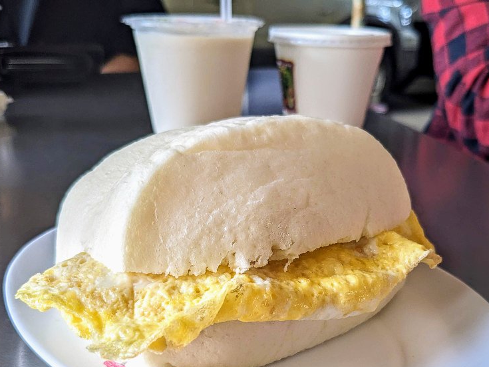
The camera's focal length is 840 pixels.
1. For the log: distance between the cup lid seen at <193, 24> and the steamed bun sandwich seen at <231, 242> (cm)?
approximately 23.2 cm
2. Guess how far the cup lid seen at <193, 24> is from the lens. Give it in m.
approximately 0.508 m
